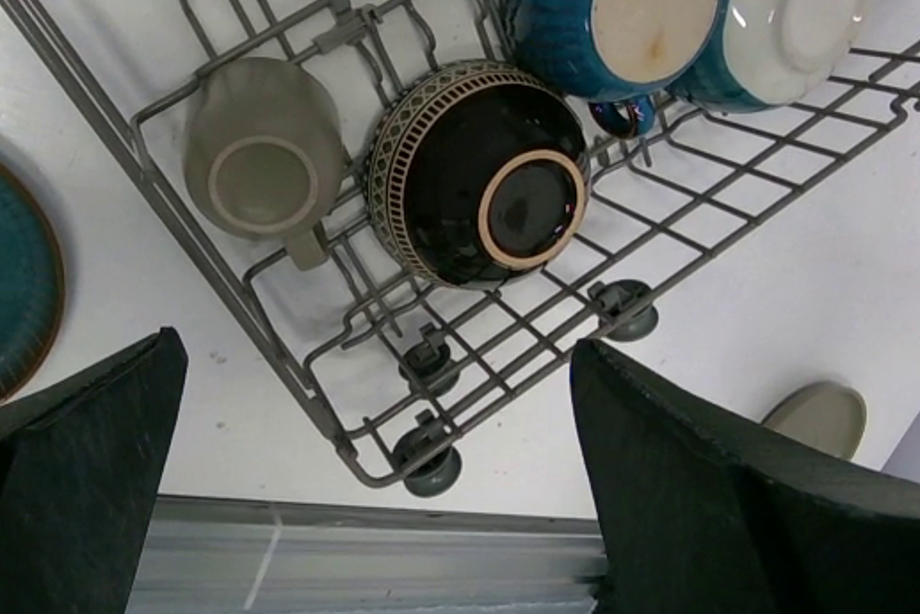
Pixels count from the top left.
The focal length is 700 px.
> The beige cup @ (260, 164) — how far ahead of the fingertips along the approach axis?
10.8 centimetres.
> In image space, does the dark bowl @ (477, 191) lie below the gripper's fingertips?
No.
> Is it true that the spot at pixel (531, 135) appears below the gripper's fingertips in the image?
No.
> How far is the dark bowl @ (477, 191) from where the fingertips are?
15.2 centimetres.
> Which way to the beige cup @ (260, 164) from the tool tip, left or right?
Left.
